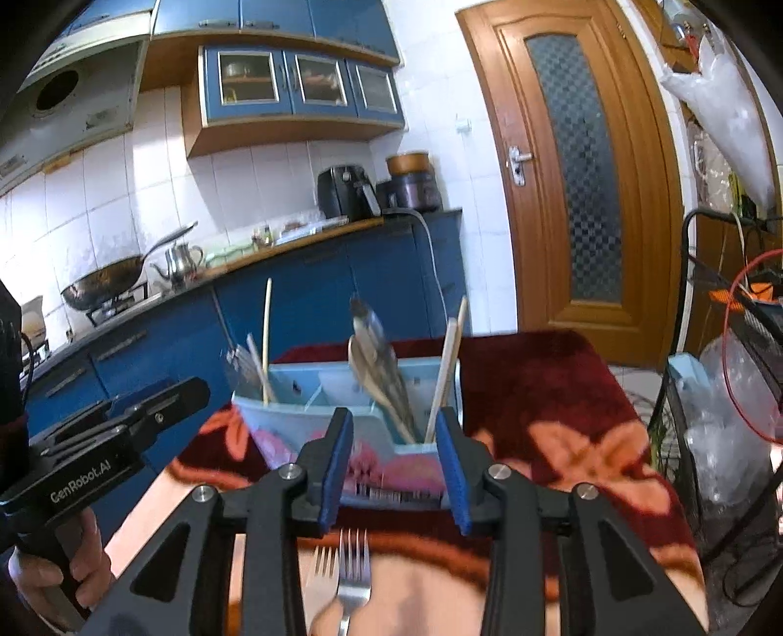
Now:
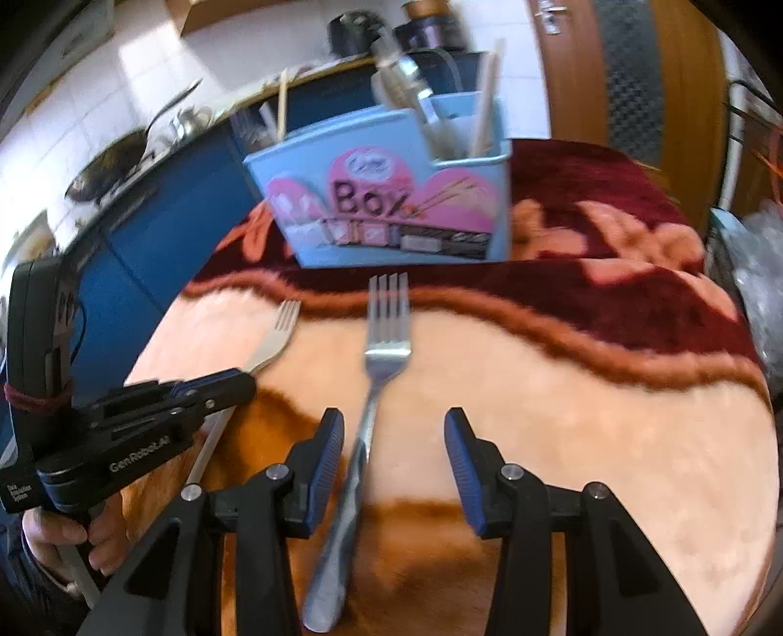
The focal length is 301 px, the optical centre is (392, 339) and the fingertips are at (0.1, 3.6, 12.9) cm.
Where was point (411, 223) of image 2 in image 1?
[377, 486]
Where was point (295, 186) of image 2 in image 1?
[278, 439]
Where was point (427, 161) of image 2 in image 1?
[390, 448]
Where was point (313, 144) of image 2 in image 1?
[294, 418]
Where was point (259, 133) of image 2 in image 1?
[243, 356]
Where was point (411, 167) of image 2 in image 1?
[376, 451]
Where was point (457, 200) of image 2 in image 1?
[415, 472]
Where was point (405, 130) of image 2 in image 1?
[372, 427]
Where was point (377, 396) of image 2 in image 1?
[348, 616]
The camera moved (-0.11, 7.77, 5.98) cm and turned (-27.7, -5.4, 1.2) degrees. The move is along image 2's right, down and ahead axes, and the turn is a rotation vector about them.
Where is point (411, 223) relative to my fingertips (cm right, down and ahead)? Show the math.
Same point in image 1: (377, 486)
Lens distortion: too large to triangulate
Depth ≈ 19.1 cm
Right of the camera ≈ 1.3 cm
Down from the camera ≈ -7.8 cm
From the fingertips = (right, down, depth) − fingertips = (1.3, -7.8, 19.1) − (0.1, 3.6, 12.9) = (1.2, -11.4, 6.2) cm
Would the fingertips close on that exact spot? no
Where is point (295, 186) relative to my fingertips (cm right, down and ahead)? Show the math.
Same point in image 1: (278, 439)
Lens distortion: too large to triangulate
Depth ≈ 18.9 cm
Right of the camera ≈ -7.0 cm
Down from the camera ≈ -11.1 cm
From the fingertips = (right, down, depth) − fingertips = (-7.0, -11.1, 18.9) − (0.1, 3.6, 12.9) = (-7.1, -14.7, 6.0) cm
Would the fingertips close on that exact spot? no
